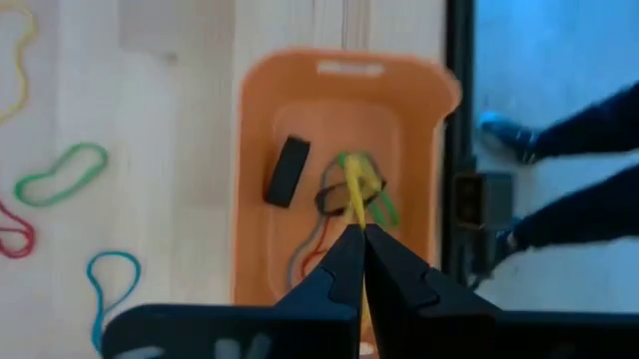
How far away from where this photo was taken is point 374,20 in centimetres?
28.6

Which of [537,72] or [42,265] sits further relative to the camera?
[537,72]

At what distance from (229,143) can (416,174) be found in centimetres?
15.8

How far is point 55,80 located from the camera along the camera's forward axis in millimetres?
262

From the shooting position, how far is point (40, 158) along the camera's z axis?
0.261 metres

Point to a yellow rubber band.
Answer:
(353, 189)

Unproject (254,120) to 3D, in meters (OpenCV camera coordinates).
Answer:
(-0.048, -0.044, 0.226)

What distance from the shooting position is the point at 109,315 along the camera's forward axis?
0.265m

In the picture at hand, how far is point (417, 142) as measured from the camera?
0.258 meters

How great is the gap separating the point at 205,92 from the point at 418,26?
0.198 meters

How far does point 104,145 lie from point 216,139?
0.091 meters

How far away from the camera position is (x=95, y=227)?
26.5 cm

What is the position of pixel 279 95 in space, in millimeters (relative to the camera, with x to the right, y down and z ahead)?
(-34, -70, 255)

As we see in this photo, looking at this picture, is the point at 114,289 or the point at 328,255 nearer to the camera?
the point at 328,255

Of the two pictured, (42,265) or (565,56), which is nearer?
(42,265)

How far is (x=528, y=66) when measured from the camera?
360 millimetres

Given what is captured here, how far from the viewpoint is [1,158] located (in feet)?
0.849

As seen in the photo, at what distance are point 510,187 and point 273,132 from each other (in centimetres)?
19.1
